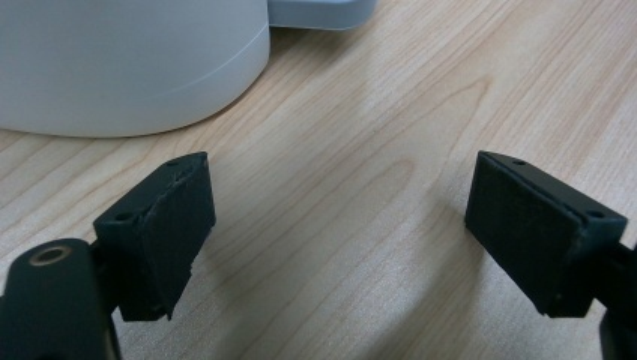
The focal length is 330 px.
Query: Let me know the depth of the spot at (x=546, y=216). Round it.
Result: About 6 cm from the camera.
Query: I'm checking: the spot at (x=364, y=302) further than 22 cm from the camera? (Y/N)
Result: N
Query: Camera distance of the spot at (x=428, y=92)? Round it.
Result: The spot at (x=428, y=92) sits about 12 cm away.
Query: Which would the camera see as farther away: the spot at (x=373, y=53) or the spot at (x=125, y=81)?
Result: The spot at (x=373, y=53), by depth.
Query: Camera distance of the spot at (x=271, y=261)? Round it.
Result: Maybe 10 cm.
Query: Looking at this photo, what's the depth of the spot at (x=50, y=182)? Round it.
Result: Looks like 11 cm.
